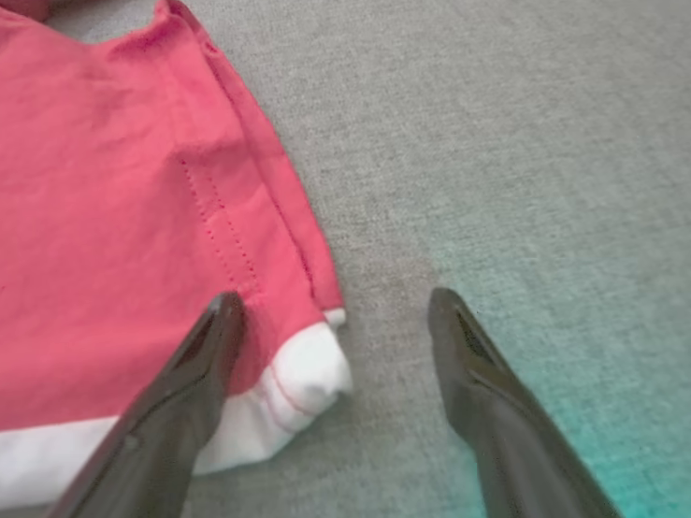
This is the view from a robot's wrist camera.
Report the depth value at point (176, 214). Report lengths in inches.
Around 4.5 inches.
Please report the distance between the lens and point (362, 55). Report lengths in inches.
It's roughly 6.2 inches from the lens.
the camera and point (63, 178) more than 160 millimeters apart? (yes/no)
no
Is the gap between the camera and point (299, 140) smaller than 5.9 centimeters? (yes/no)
no
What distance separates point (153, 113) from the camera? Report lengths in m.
0.133 meters or so.
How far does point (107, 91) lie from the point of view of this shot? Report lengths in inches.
Around 5.5 inches.
